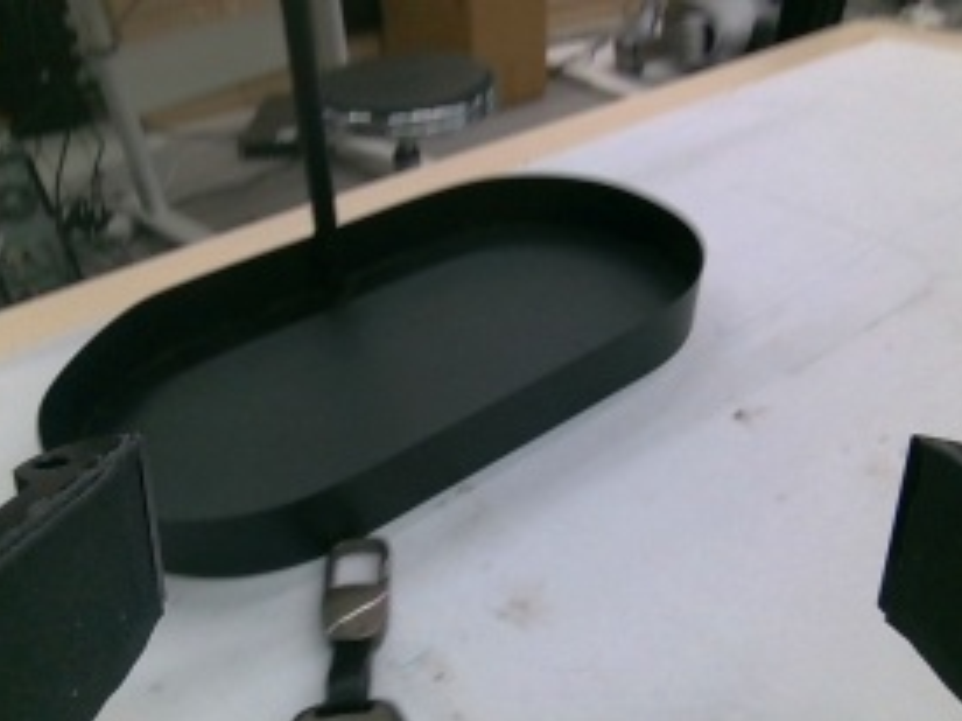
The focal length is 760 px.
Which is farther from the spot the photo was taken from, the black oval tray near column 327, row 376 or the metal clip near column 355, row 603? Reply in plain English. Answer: Between the black oval tray near column 327, row 376 and the metal clip near column 355, row 603, the object deeper in the scene is the black oval tray.
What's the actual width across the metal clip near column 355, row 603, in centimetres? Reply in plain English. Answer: The metal clip near column 355, row 603 measures 1.9 centimetres across.
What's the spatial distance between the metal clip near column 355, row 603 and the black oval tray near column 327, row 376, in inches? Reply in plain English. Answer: The estimated distance from the black oval tray near column 327, row 376 to the metal clip near column 355, row 603 is 5.0 inches.
